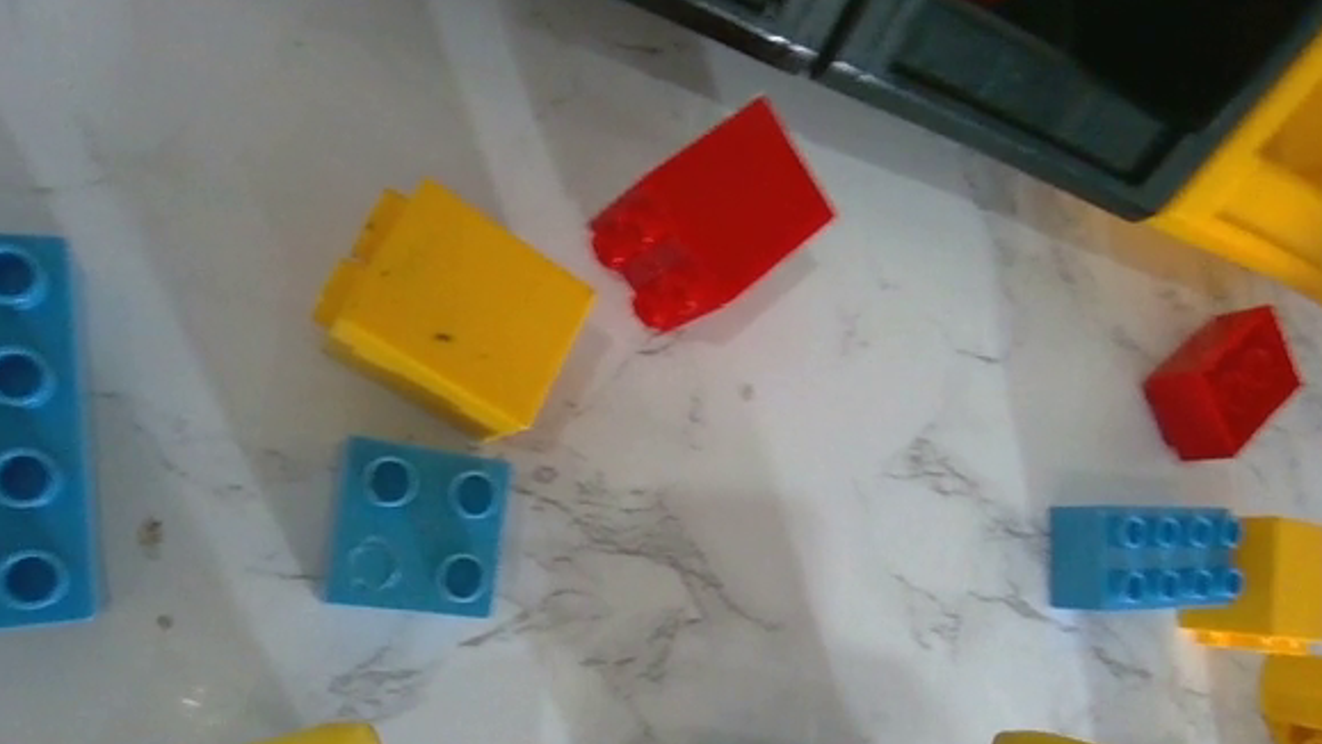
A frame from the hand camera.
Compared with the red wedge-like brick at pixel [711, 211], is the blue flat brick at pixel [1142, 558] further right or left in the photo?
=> right
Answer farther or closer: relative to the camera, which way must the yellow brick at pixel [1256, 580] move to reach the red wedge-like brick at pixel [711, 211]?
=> closer
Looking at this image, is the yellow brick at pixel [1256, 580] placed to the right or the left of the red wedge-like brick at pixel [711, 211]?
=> right
